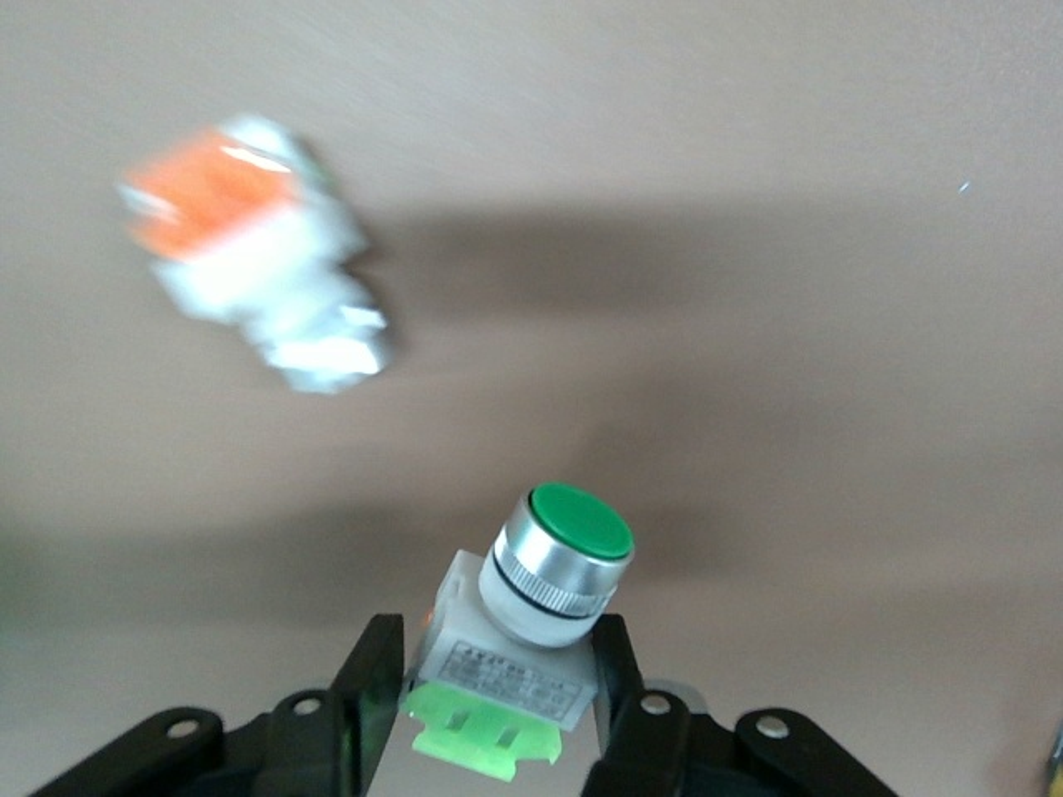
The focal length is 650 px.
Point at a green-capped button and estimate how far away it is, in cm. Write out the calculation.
Location: (577, 518)
Edge pixels: (529, 495), (632, 546)
Size in the image = sqrt((632 - 529)^2 + (546 - 495)^2) = 115 px
Real size: about 2.6 cm
Depth = focal length * real size / size in the image = 650 * 2.6 / 115 = 14.7 cm
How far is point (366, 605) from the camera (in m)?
0.224
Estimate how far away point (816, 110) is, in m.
0.175
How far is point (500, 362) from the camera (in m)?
0.195
